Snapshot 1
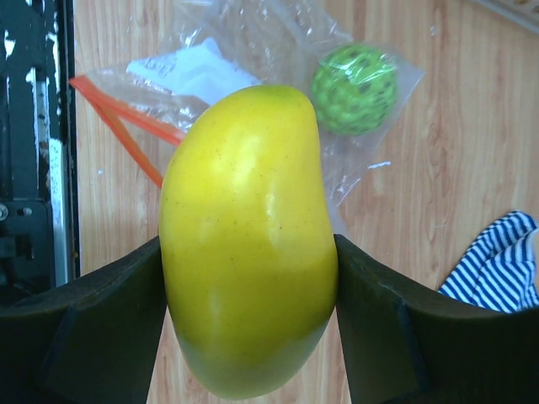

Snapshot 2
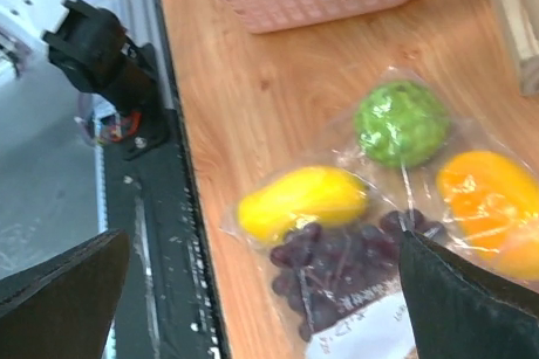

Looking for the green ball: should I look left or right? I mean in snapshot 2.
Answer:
Right
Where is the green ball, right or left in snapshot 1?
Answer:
Right
